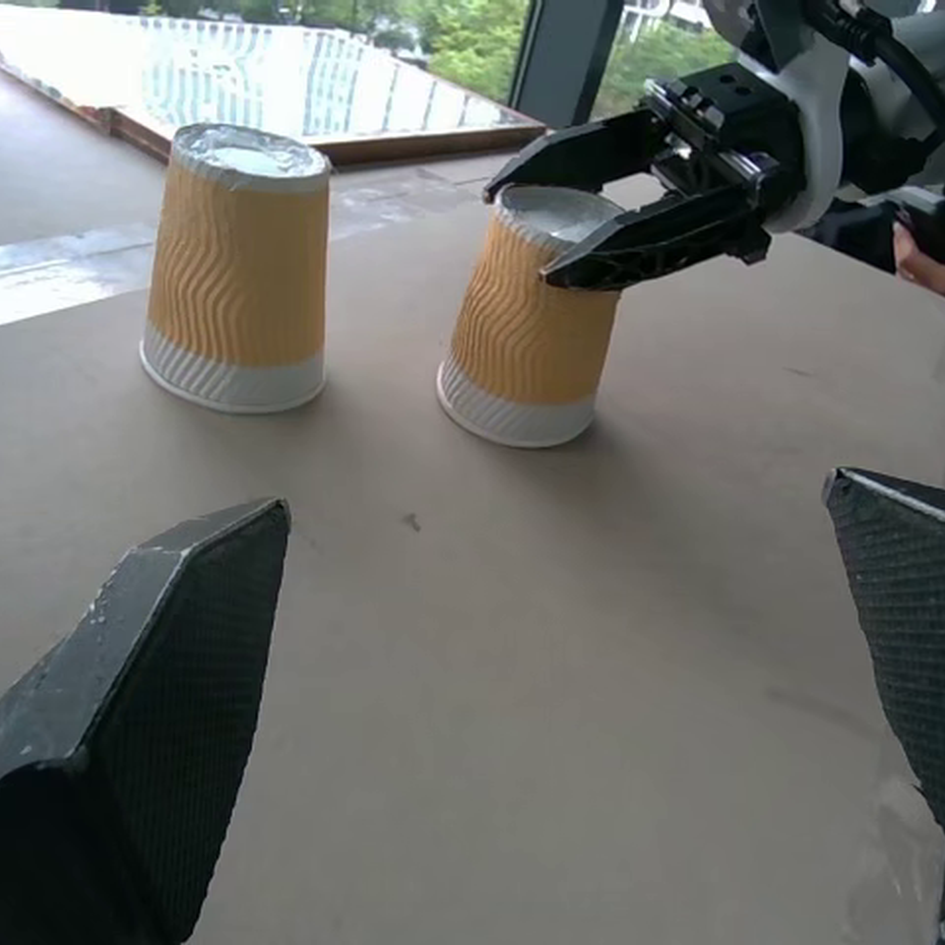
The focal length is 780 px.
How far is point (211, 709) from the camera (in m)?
0.07
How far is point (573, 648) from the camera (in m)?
0.23
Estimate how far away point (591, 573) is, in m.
0.26
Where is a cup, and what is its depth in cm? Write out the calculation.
Location: (237, 310)
Endpoints: (225, 409), (267, 135)
Apparent size = √((267 − 225)² + (409 − 135)²) = 277 px
Real size ≈ 9.9 cm
Depth = focal length × real size / apparent size = 780 × 9.9 / 277 = 27.9 cm
